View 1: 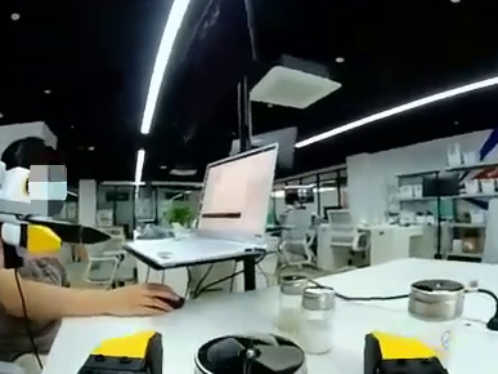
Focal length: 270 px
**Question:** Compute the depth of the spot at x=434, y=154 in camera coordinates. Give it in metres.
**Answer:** Depth: 4.34 meters.

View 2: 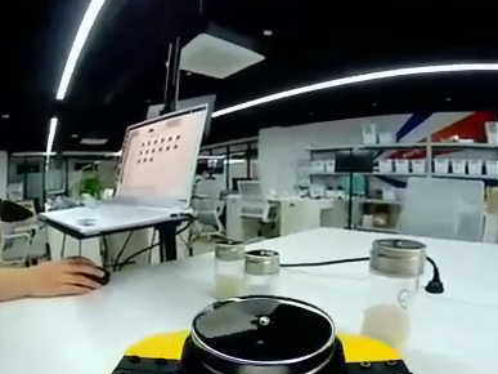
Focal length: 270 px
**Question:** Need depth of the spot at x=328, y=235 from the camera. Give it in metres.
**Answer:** 0.98 meters, roughly.

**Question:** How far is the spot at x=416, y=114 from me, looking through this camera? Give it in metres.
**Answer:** Looks like 4.38 meters.

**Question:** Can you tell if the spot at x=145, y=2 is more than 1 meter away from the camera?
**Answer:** No

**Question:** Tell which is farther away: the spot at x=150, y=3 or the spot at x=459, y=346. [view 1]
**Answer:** The spot at x=150, y=3.

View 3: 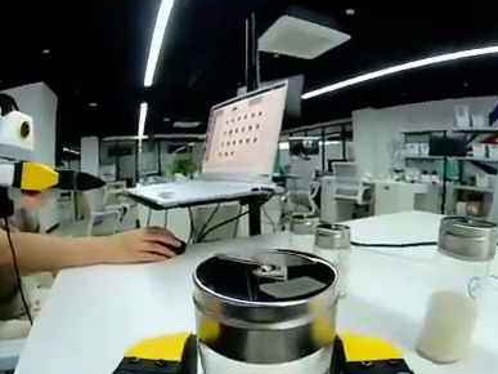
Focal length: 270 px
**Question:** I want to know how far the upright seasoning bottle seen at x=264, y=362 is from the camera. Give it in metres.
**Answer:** Depth: 0.07 meters.

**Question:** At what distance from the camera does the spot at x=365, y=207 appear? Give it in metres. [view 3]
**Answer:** Around 3.58 meters.

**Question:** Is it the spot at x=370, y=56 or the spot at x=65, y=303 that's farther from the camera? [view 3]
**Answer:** The farther one is the spot at x=370, y=56.

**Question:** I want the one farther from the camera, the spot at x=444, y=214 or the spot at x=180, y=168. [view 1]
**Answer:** The spot at x=180, y=168, it's more distant.

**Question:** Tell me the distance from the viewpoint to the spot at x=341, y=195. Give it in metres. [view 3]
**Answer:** Close to 3.76 meters.

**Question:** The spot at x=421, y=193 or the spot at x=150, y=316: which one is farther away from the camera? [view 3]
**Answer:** I'd go with the spot at x=421, y=193.

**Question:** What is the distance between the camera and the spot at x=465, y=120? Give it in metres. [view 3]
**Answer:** Its depth is about 3.66 meters.

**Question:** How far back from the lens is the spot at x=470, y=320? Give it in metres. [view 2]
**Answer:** Maybe 0.25 meters.

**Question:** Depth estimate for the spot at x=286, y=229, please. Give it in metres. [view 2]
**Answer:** Close to 3.58 meters.

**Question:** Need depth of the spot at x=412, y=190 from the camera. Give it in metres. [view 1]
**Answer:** Roughly 4.50 meters.

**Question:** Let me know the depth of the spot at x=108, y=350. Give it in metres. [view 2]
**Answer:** Somewhere near 0.23 meters.

